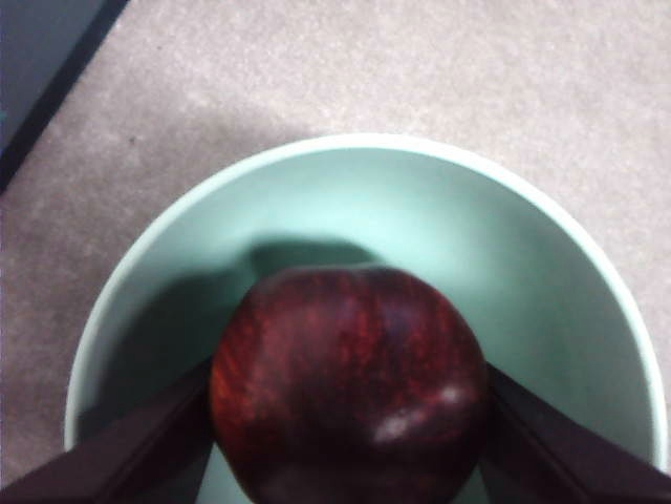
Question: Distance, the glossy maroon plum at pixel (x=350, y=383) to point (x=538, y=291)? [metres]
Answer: approx 0.064 m

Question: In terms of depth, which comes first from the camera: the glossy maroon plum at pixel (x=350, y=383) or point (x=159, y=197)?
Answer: The closer one is the glossy maroon plum at pixel (x=350, y=383).

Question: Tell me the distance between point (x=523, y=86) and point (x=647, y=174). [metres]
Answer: About 0.054 m, straight-line.

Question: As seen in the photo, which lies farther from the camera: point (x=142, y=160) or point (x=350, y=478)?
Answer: That would be point (x=142, y=160).

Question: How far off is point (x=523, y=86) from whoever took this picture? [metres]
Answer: I'd estimate 0.175 m.

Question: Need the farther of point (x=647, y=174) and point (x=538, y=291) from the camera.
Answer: Point (x=647, y=174), I'd say.

